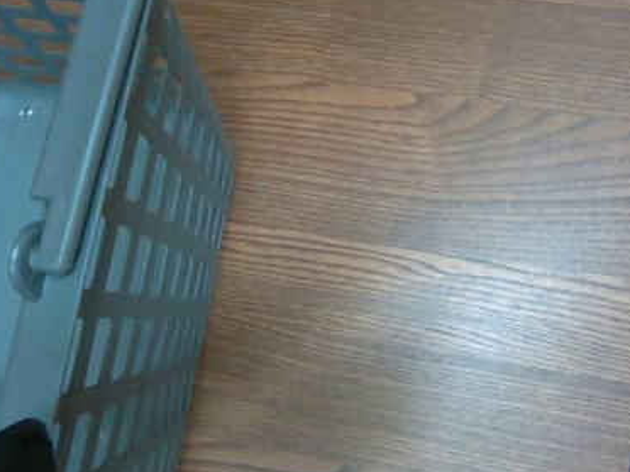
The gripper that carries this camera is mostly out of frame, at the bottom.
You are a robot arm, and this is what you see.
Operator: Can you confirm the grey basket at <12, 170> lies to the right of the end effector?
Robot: nope
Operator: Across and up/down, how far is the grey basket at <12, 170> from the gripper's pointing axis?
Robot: Shift 26.0 cm left and 5.9 cm down.
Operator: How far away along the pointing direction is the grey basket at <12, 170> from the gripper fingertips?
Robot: Around 35.7 cm forward.
